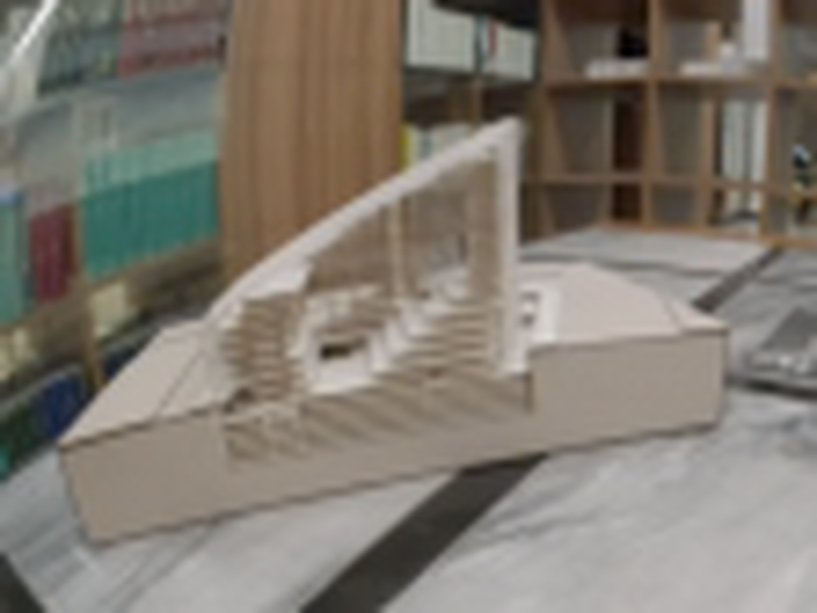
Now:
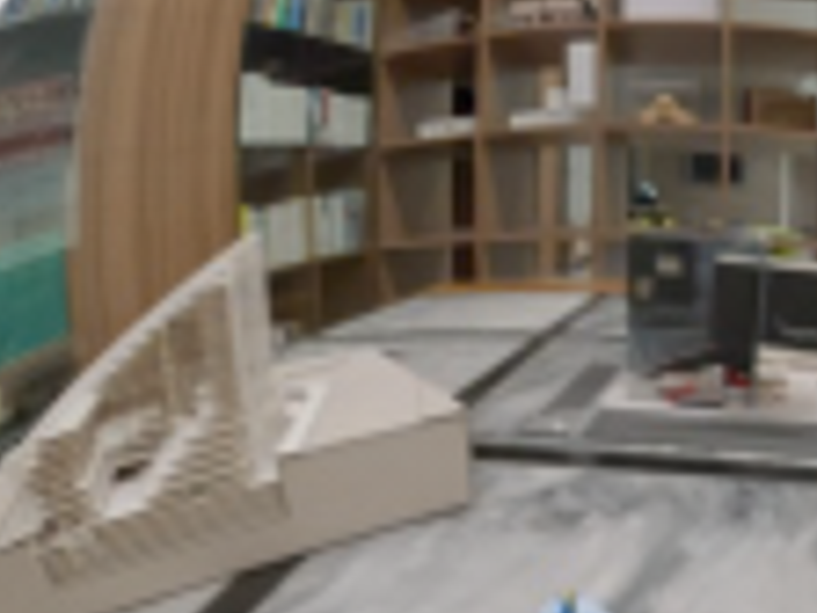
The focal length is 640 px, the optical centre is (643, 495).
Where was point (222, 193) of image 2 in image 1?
[387, 111]
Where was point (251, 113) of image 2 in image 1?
[418, 36]
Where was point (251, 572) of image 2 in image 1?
[478, 469]
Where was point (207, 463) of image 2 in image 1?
[447, 346]
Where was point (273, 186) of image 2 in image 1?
[435, 110]
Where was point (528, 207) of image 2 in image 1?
[690, 155]
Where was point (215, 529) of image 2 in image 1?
[448, 416]
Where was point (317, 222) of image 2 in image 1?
hidden
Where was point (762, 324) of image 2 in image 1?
out of view
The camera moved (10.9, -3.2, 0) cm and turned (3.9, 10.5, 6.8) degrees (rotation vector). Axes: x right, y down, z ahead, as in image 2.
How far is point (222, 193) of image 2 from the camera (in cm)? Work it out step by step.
Same point in image 1: (387, 111)
Lens distortion: too large to triangulate
Depth ≈ 159.5 cm
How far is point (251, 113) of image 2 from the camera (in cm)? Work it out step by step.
Same point in image 1: (418, 36)
Lens distortion: too large to triangulate
Depth ≈ 167.6 cm
